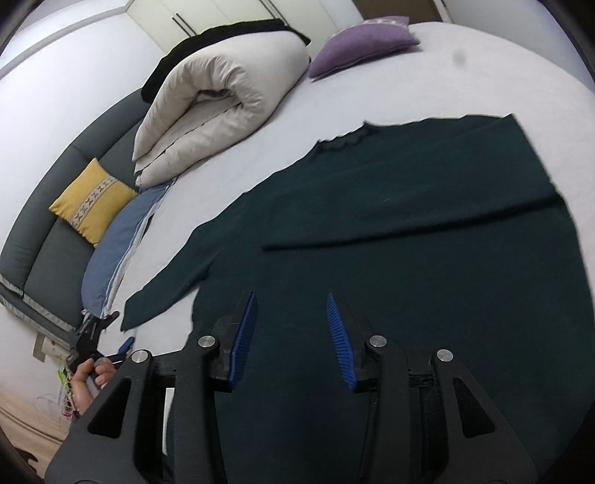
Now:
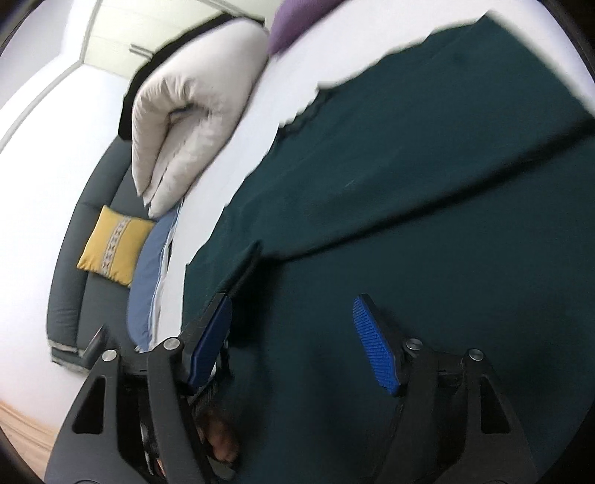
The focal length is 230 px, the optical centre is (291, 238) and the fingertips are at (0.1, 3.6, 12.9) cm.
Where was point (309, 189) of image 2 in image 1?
[346, 196]
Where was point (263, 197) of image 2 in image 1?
[298, 192]
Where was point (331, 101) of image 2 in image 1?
[373, 136]
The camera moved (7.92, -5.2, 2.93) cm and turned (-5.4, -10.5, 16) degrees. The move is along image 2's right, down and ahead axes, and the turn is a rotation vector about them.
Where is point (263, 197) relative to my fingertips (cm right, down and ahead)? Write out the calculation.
Same point in image 1: (298, 192)
Lens distortion: small
With the camera's turn undone = (298, 192) rotated by (5.4, 10.5, -16) degrees = (324, 162)
Parallax in x = 324 - 263 = 61 px
Pixels from centre = 324 - 291 = 33 px
Depth = (focal length × move right - pixels from centre × move ahead) / parallax = (230 × 7.92 - 33 × 2.93) / 61 = (1821.6 - 96.69) / 61 = 1724.91 / 61 = 28.3 cm
Right of the camera ≈ -3.4 cm
Down from the camera ≈ -5.2 cm
From the fingertips = (right, down, depth) - fingertips = (-3.4, -5.2, 28.3) - (0.1, 3.6, 12.9) = (-3.5, -8.8, 15.4) cm
If I closed now, would that point be between the fingertips? no
